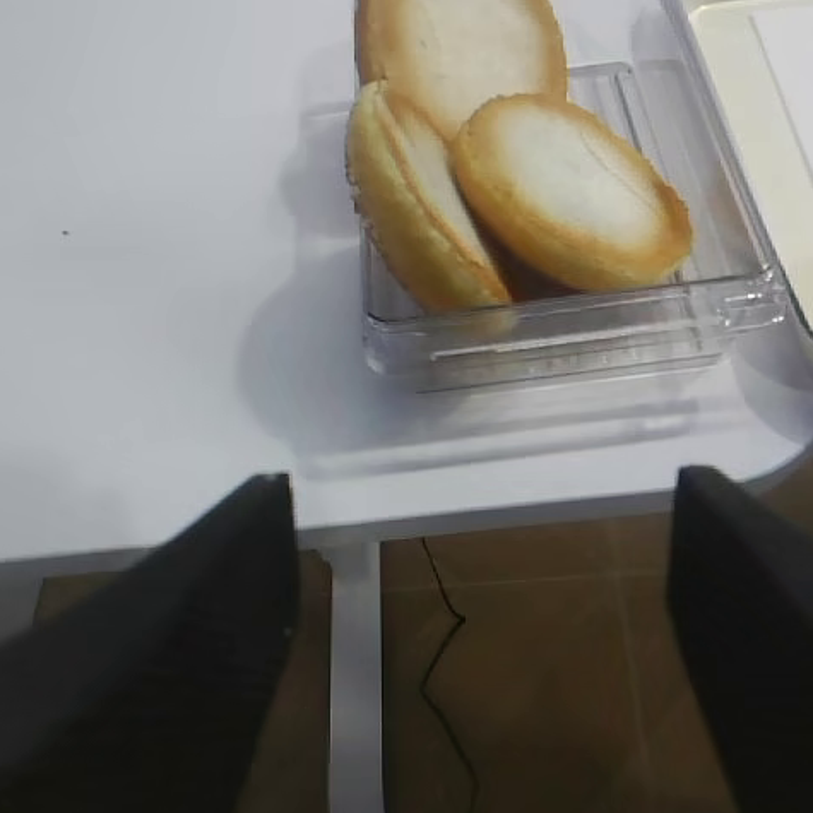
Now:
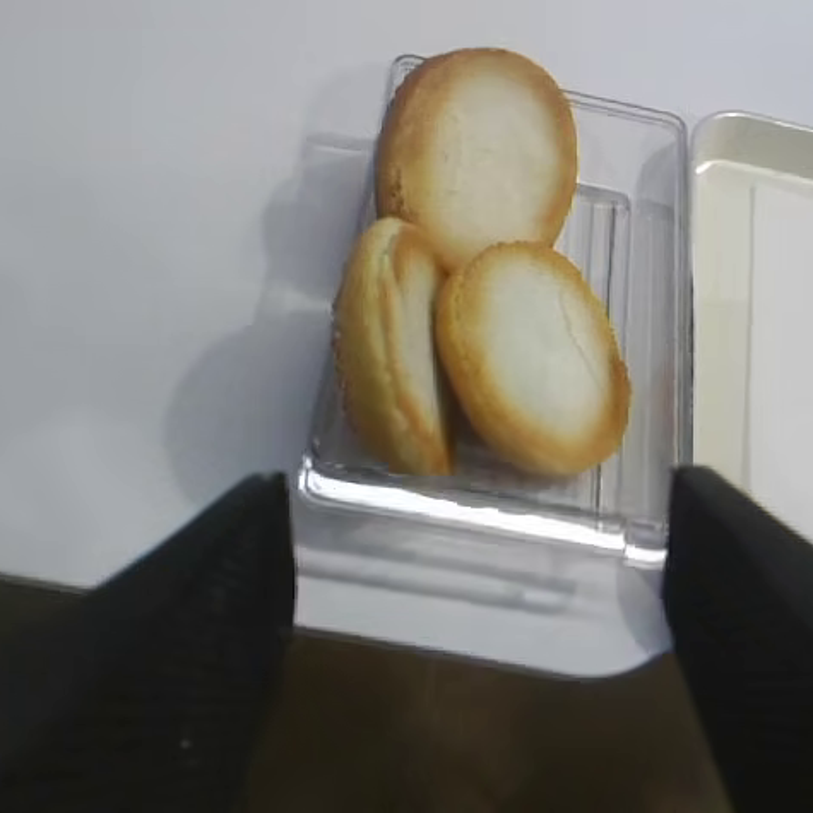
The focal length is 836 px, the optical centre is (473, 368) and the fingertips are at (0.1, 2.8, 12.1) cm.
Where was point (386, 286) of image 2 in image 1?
[386, 124]
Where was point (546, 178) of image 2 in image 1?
[533, 48]
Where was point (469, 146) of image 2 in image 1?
[445, 31]
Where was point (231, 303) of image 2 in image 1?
[271, 264]
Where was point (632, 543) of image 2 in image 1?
[737, 323]
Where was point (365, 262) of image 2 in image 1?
[359, 110]
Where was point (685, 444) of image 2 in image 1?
[760, 229]
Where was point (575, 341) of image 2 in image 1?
[609, 170]
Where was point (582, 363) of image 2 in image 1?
[623, 187]
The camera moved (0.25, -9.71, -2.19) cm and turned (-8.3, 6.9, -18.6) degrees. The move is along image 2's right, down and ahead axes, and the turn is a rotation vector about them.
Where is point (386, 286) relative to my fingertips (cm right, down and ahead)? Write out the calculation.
Match in image 1: (386, 124)
Lens distortion: small
Without the rotation = (386, 124) rotated by (8.3, -6.9, 18.6) degrees = (386, -50)
Parallax in y = -50 - 286 = -336 px
Pixels from centre = -50 - 368 = -418 px
Depth = (focal length * move down - pixels from centre * move ahead) / parallax = (836 * (-9.71) - (-418) * (-2.19)) / (-336) = (-8117.56 - 915.42) / (-336) = -9032.98 / (-336) = 26.9 cm
Right of the camera = (x - centre x) * depth / focal length = (386 - 473) * 26.9 / 836 = -2.8 cm
Down from the camera = (y - centre y) * depth / focal length = (286 - 368) * 26.9 / 836 = -2.6 cm
Offset = (right, down, depth) - fingertips = (-2.8, -2.6, 26.9) - (0.1, 2.8, 12.1) = (-2.9, -5.4, 14.8) cm
Between the fingers? no
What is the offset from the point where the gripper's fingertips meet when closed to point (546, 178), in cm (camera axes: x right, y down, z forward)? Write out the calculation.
Match in image 1: (533, 48)
Lens distortion: small
Without the rotation = (533, 48) rotated by (8.3, -6.9, 18.6) degrees = (559, -72)
Parallax in y = -72 - 178 = -250 px
Pixels from centre = -72 - 368 = -440 px
Depth = (focal length * move down - pixels from centre * move ahead) / parallax = (836 * (-9.71) - (-440) * (-2.19)) / (-250) = (-8117.56 - 963.6) / (-250) = -9081.16 / (-250) = 36.3 cm
Right of the camera = (x - centre x) * depth / focal length = (546 - 473) * 36.3 / 836 = 3.2 cm
Down from the camera = (y - centre y) * depth / focal length = (178 - 368) * 36.3 / 836 = -8.2 cm
Offset = (right, down, depth) - fingertips = (3.2, -8.2, 36.3) - (0.1, 2.8, 12.1) = (3.1, -11.0, 24.2) cm
Between the fingers? no
